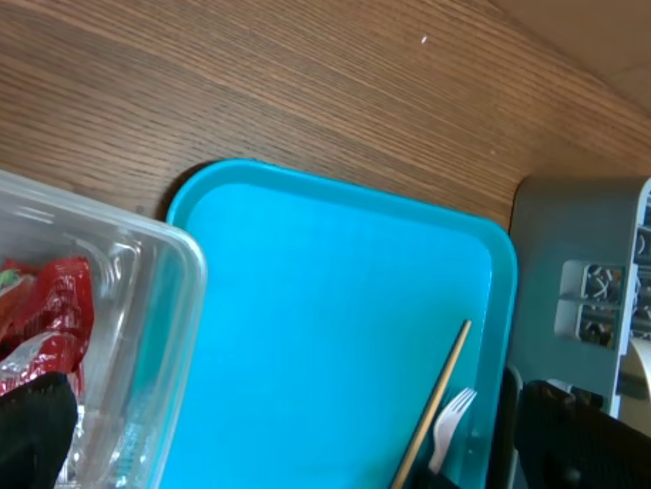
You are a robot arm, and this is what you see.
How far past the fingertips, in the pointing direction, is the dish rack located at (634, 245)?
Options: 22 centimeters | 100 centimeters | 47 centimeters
22 centimeters
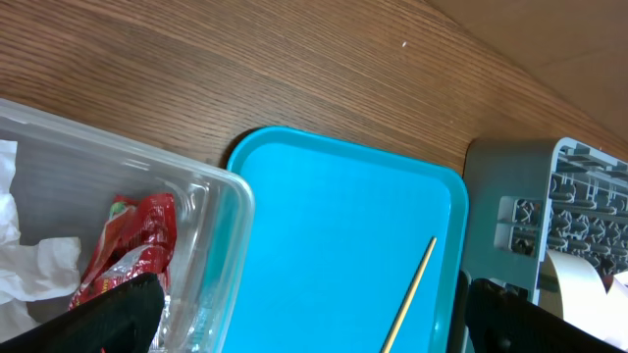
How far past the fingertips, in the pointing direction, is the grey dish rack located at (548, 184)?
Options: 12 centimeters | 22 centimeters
22 centimeters
